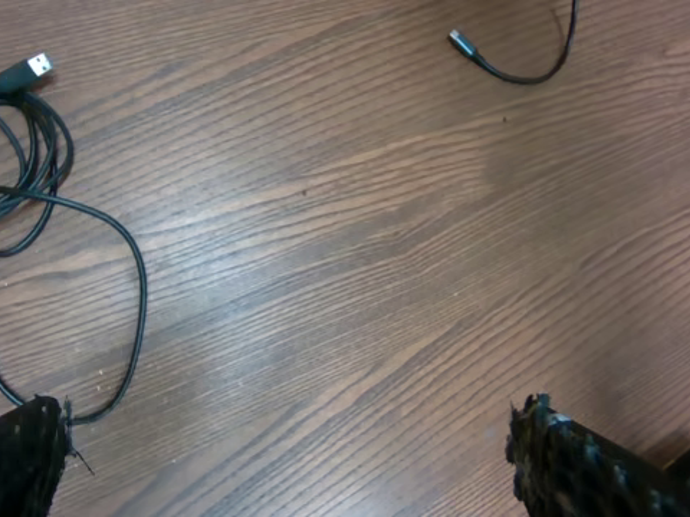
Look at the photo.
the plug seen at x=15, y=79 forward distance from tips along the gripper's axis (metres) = 0.269
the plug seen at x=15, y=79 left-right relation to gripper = left
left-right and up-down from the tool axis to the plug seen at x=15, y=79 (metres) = left 0.193, up 0.043
